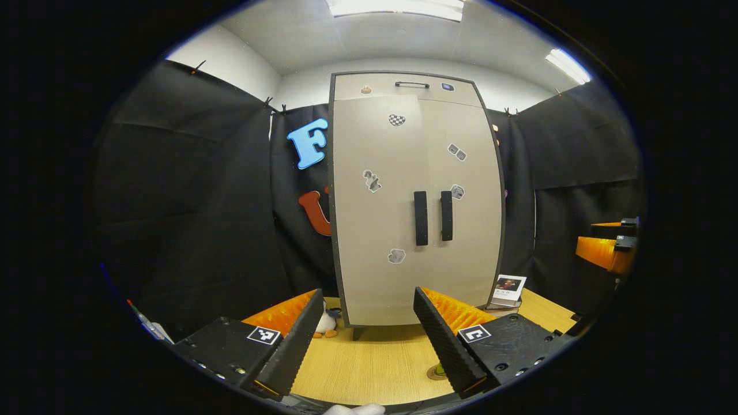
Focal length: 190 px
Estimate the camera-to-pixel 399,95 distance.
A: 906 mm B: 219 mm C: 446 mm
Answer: C: 446 mm
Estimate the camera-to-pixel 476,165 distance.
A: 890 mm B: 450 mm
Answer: B: 450 mm
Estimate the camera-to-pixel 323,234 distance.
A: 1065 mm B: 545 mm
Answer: A: 1065 mm
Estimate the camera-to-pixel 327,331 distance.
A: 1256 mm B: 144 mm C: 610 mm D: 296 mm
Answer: C: 610 mm
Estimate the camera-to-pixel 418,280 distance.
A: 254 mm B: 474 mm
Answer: B: 474 mm
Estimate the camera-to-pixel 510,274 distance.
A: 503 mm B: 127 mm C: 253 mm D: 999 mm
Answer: D: 999 mm
